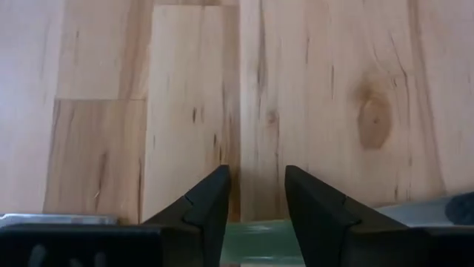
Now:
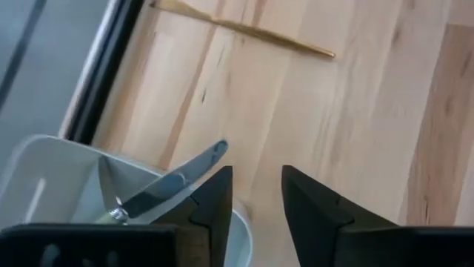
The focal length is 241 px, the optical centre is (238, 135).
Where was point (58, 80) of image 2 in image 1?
out of view
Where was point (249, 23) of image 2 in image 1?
out of view
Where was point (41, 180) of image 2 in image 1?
out of view
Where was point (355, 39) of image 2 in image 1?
out of view
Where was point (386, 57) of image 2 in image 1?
out of view
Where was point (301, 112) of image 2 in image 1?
out of view
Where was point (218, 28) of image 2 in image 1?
out of view
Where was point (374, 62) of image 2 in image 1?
out of view
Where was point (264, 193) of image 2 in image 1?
out of view
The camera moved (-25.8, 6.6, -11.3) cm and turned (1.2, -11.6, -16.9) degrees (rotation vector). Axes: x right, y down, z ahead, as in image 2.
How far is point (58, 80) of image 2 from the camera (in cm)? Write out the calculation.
In image 1: out of view, so can't triangulate
Estimated depth ≈ 27.4 cm
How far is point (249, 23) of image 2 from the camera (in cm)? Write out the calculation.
In image 1: out of view, so can't triangulate
Estimated depth ≈ 25.7 cm
